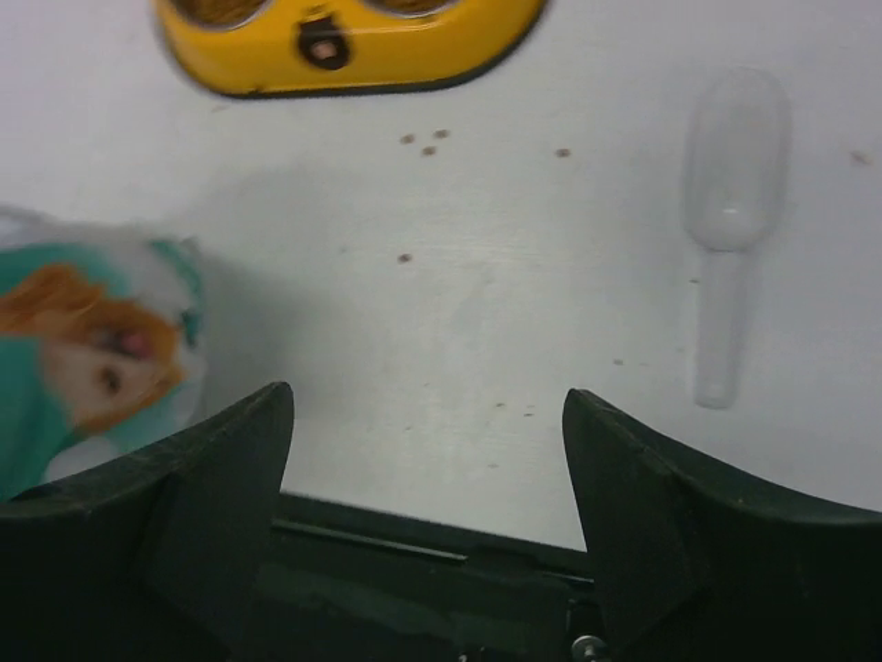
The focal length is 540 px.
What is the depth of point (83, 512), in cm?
6.3
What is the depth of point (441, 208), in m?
0.453
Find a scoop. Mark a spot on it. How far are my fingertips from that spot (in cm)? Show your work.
Where the fingertips would meet: at (427, 397), depth ≈ 14.9 cm
Scoop: at (728, 208), depth ≈ 39.9 cm
Ahead = object depth − fingertip depth = 39.9 − 14.9 = 25.0 cm
Right of the fingertips ≈ 21.8 cm
Down from the fingertips ≈ -10.8 cm
Distance = √(ahead² + right² + down²) = √(25.0² + 21.8² + (-10.8)²) = 34.9 cm
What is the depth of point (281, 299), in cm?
49.1
